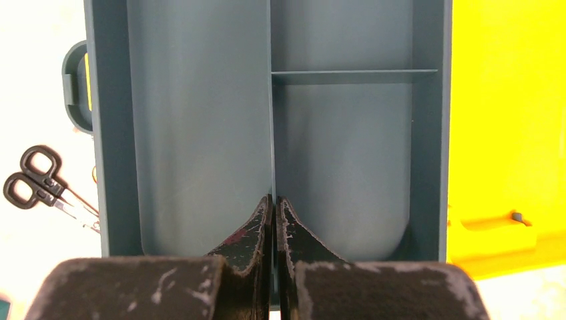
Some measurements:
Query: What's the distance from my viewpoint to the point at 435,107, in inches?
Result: I'd say 5.5 inches.
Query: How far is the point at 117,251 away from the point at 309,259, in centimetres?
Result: They're about 10.9 centimetres apart.
